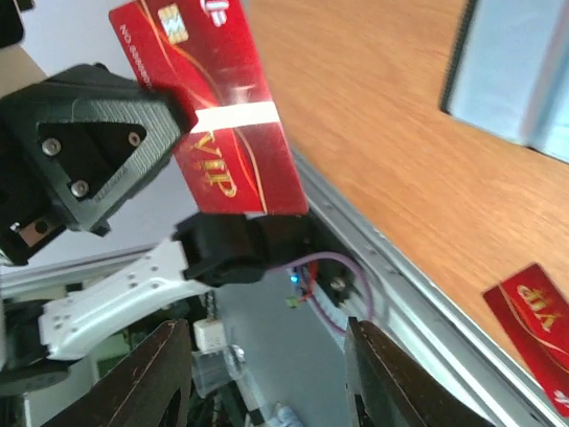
Where in the image do you see the held card, and how far from the camera (in cm)? It may not be in the frame, in which case answer 'can't see it'.

(210, 94), 13.8 cm

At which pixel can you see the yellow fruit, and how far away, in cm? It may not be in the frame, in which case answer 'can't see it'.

can't see it

